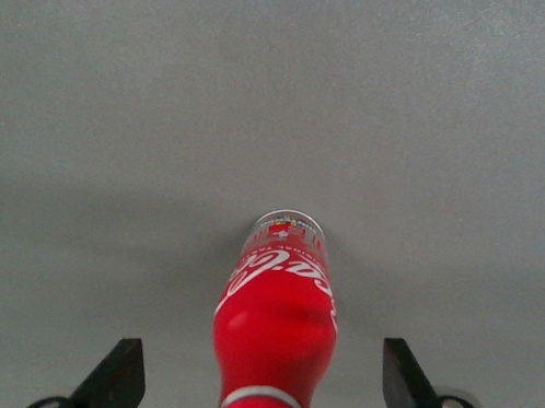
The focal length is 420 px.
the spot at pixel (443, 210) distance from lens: 11 in
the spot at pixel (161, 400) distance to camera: 12 in
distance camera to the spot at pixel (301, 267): 7 in
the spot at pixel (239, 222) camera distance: 11 in
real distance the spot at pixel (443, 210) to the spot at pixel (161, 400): 10 in
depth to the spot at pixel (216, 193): 11 in
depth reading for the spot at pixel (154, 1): 10 in
